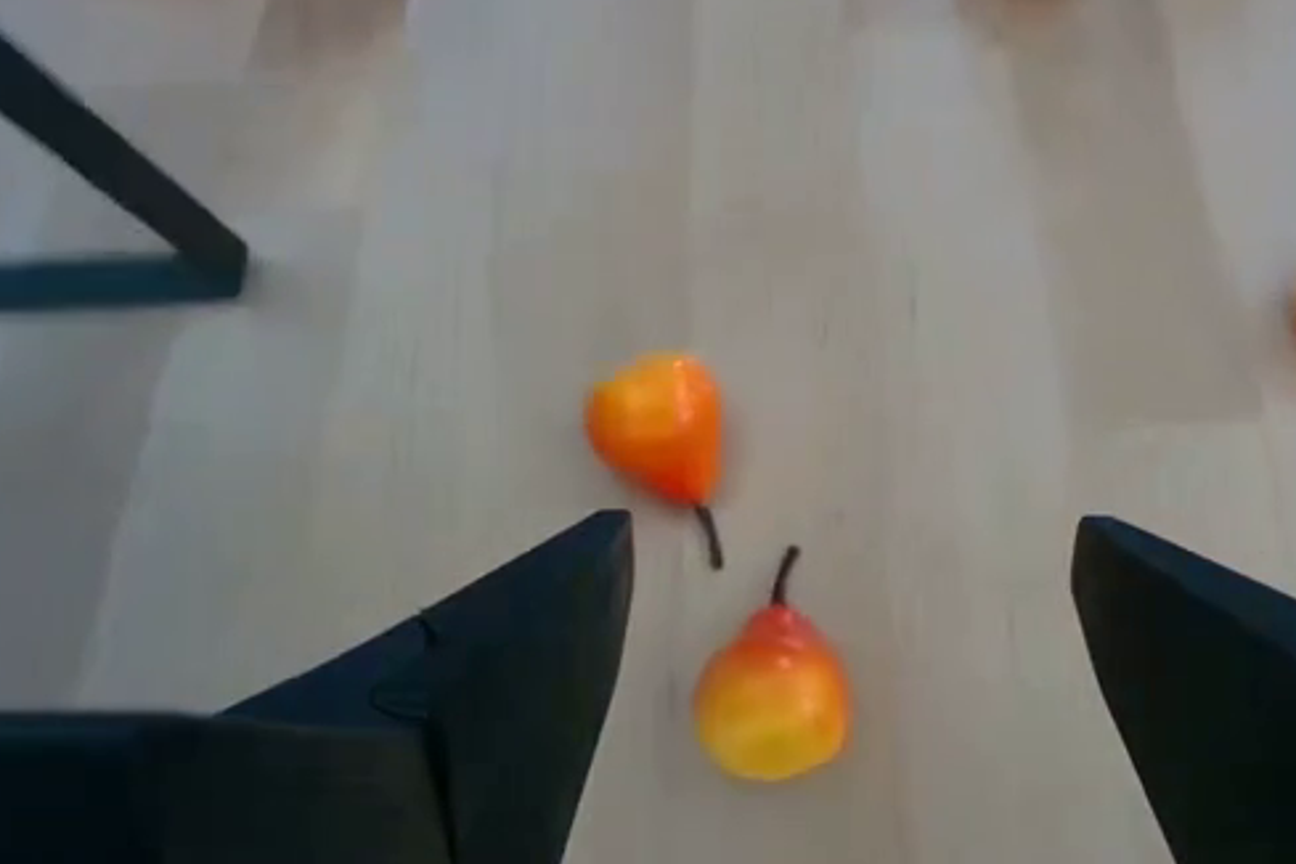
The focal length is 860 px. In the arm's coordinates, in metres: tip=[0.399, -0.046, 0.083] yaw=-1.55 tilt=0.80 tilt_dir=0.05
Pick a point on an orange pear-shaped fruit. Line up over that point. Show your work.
Orange pear-shaped fruit: pixel (772, 698)
Spot straight below the gripper: (833, 646)
Error right in the image ≈ -0.012 m
Error up in the image ≈ -0.011 m
Image right, in the arm's axes = (cos(yaw), sin(yaw)) = (cos(-1.55), sin(-1.55)) = (0.021, -1.000)
Image up, in the arm's axes = (-sin(yaw), cos(yaw)) = (1.000, 0.021)
Move = error right × image right + error up × image up = -0.012 × (0.021, -1.000) + (-0.011) × (1.000, 0.021) = (-0.011, 0.012) m
Target = tip + move = (0.399, -0.046) + (-0.011, 0.012) = (0.388, -0.034) m
Length of the move = √((-0.011)² + 0.012²) = 0.016 m
Lined up before moving (within 0.02 m)? 0.016 < 0.02, so yes
